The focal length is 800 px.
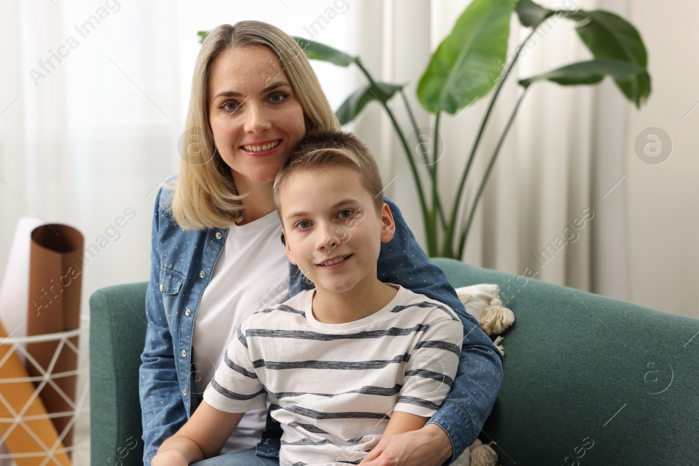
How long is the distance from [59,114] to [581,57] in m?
1.90

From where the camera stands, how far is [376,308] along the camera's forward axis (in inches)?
45.0

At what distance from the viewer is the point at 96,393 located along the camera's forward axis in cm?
142

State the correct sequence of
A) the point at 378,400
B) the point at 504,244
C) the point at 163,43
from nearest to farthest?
the point at 378,400
the point at 163,43
the point at 504,244

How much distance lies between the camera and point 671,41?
3322mm

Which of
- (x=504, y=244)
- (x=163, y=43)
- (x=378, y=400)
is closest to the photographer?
(x=378, y=400)

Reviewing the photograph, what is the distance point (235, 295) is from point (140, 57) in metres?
1.38

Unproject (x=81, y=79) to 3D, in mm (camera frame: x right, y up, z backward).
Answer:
(-820, 469, -2419)

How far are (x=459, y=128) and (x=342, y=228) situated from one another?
6.24ft

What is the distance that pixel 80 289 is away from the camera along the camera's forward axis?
6.65 feet

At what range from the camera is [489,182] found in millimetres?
2990

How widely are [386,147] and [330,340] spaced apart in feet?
5.64

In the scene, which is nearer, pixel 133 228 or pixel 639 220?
pixel 133 228

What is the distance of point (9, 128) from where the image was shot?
91.2 inches

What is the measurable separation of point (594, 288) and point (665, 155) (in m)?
0.68

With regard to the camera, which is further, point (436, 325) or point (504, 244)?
point (504, 244)

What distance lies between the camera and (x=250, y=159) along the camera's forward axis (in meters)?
1.24

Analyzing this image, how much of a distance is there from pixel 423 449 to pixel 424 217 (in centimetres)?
164

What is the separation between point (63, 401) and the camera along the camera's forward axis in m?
2.08

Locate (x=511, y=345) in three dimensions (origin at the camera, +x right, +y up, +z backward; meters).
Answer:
(0.29, -0.20, -1.43)

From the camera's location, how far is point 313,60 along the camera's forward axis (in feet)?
8.56

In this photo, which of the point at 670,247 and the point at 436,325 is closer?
the point at 436,325

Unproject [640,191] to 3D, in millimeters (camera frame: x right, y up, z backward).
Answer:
(1204, 170, -3373)
